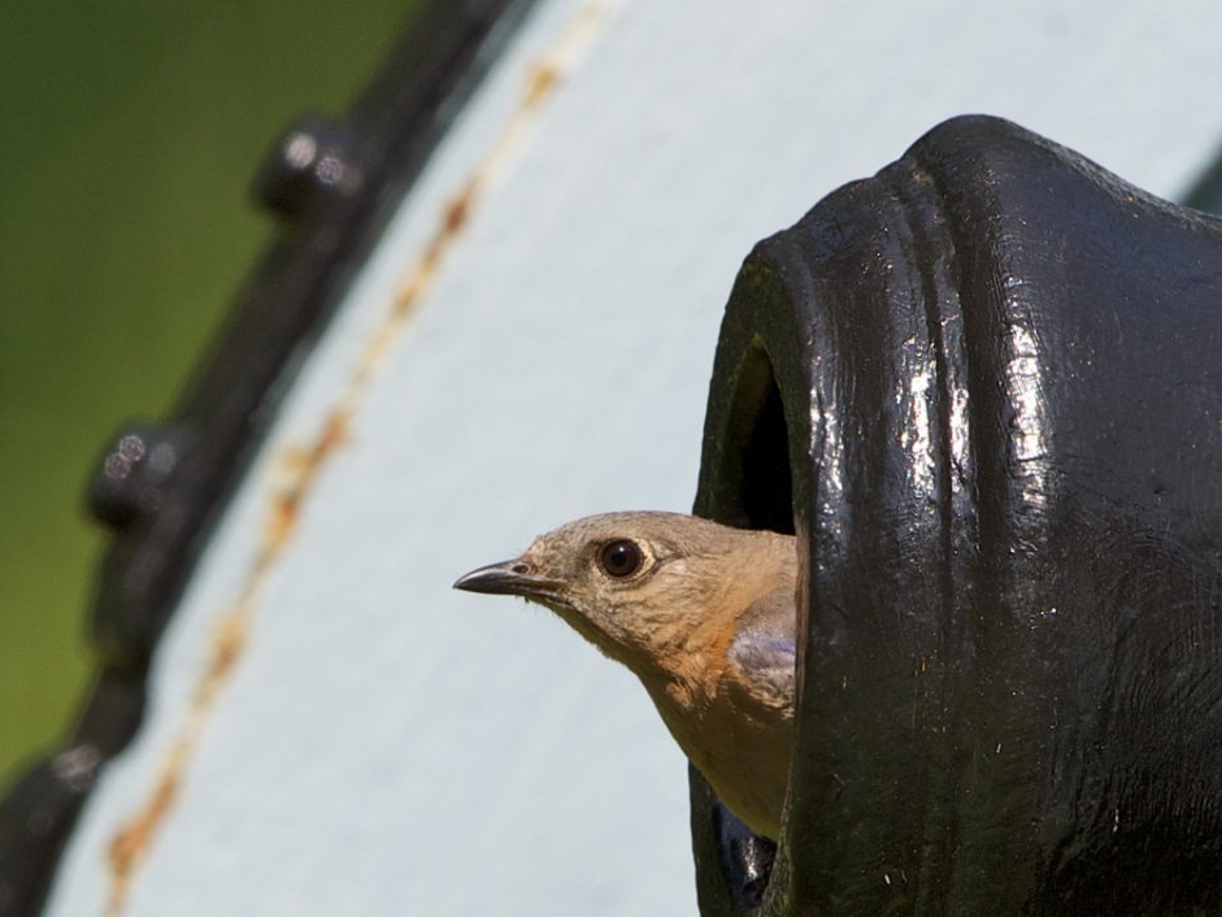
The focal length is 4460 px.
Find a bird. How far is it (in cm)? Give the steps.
Position in the image: (683, 634)
Edge pixels: (573, 521), (792, 760)
Size in the image = sqrt((792 - 573)^2 + (760 - 521)^2) = 324 px
Real size: about 4.7 cm
Distance = focal length * real size / size in the image = 4460 * 4.7 / 324 = 64.7 cm
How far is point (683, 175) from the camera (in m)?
0.914
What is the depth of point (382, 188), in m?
0.926
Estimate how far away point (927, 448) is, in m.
0.598
